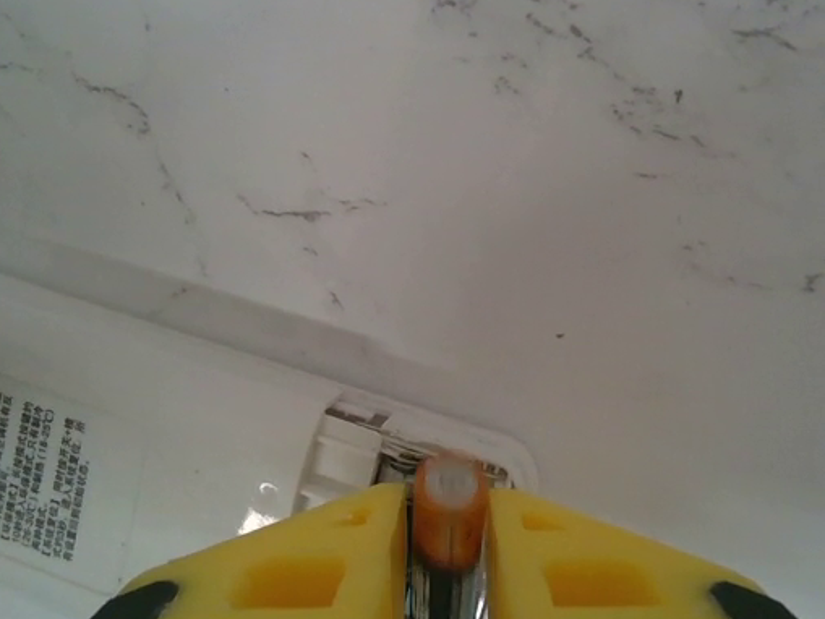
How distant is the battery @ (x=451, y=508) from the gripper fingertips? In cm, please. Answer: Approximately 1.2cm.
